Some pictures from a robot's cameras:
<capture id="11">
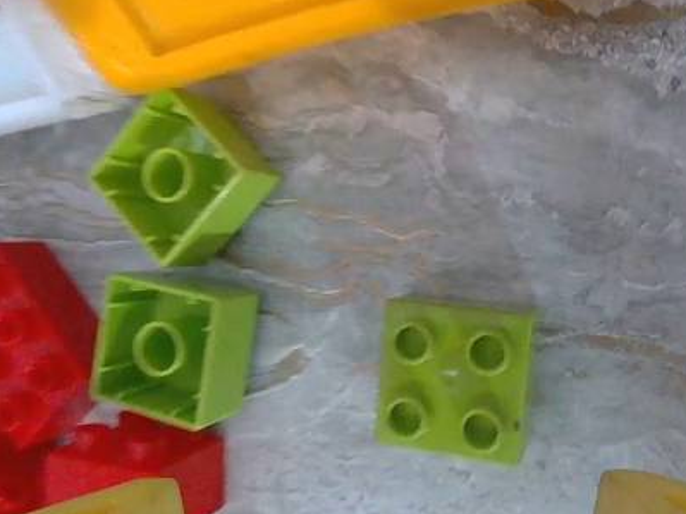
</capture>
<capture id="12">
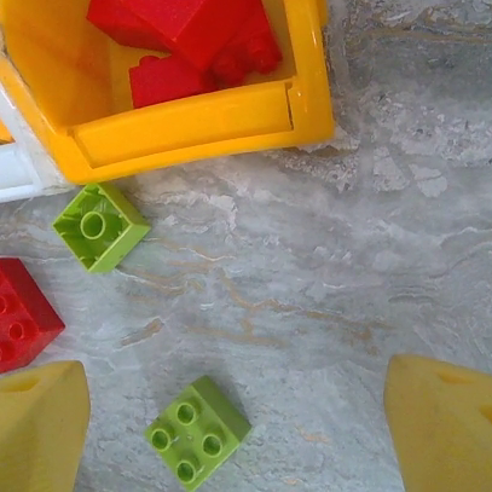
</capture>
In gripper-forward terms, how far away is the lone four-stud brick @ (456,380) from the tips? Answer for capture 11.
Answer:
Approx. 4.5 cm.
